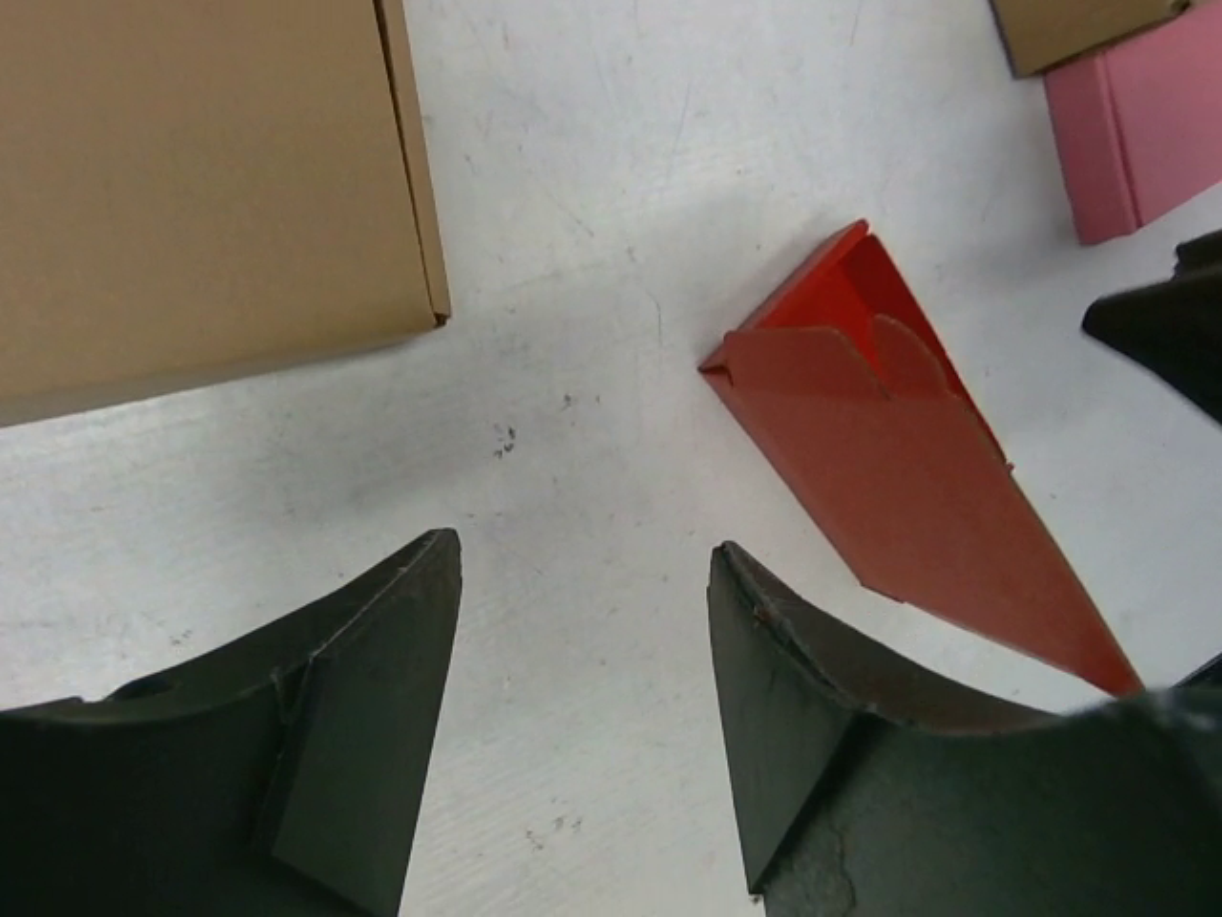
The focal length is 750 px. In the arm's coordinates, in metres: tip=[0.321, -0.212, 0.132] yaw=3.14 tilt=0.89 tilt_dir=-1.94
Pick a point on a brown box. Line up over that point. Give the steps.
Brown box: at (218, 214)
Going straight down, the gripper lands at: (458, 492)
Gap right in the picture ≈ -0.067 m
Gap up in the picture ≈ 0.071 m
Picture right, in the arm's axes = (cos(yaw), sin(yaw)) = (cos(3.14), sin(3.14)) = (-1.000, 0.002)
Picture up, in the arm's axes = (-sin(yaw), cos(yaw)) = (-0.002, -1.000)
Move = gap right · picture right + gap up · picture up = -0.067 · (-1.000, 0.002) + 0.071 · (-0.002, -1.000) = (0.067, -0.071) m
Goal = tip + move = (0.321, -0.212) + (0.067, -0.071) = (0.388, -0.283) m
Distance to move = √(0.067² + (-0.071)²) = 0.098 m
Lined up before moving (within 0.02 m)? 0.098 ≥ 0.02, so no
